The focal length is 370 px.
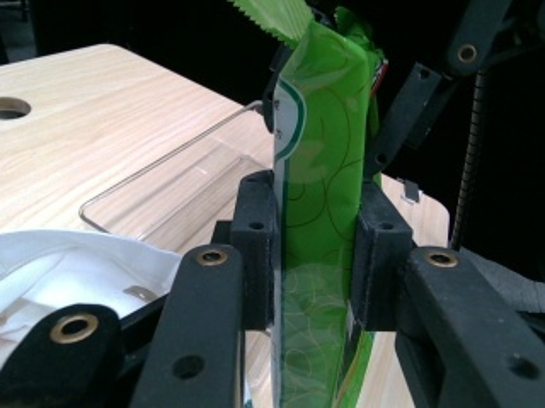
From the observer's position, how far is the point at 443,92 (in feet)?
0.372

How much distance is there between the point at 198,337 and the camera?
5.6cm

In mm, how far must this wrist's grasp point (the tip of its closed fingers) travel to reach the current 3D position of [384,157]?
28

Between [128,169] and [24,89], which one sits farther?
[24,89]

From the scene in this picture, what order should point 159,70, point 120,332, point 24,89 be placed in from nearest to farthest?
point 120,332 < point 24,89 < point 159,70

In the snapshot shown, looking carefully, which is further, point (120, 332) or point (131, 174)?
point (131, 174)

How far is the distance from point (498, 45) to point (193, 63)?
1.207 meters

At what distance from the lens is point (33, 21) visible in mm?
1606

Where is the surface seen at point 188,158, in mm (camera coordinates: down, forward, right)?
(-53, 435, -98)

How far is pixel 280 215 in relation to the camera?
0.303 ft

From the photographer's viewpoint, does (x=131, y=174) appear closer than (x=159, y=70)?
Yes

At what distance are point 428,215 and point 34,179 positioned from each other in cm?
45.1

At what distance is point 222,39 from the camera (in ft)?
3.571

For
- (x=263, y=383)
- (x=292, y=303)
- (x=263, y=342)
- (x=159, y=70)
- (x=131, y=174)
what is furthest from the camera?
(x=159, y=70)

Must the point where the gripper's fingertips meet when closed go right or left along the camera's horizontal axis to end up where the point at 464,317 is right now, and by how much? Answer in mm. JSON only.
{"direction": "right", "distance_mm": 19}

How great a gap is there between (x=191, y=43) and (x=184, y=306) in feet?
4.075

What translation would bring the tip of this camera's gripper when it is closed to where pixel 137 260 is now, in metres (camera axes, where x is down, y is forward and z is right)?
(0.029, 0.092, -0.086)

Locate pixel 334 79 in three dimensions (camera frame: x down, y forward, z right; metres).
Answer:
(-0.027, 0.080, 0.014)

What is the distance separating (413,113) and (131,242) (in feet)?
0.493

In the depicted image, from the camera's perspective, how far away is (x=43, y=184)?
347 millimetres

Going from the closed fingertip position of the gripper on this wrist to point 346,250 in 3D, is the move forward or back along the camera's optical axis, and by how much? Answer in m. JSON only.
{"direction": "back", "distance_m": 0.019}

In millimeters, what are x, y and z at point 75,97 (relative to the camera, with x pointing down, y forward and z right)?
(-133, 465, -245)

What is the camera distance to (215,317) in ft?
0.198

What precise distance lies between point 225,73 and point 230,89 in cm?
4.7

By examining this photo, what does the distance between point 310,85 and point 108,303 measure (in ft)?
0.579

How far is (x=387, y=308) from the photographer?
0.284ft

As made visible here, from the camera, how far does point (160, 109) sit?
0.500 meters
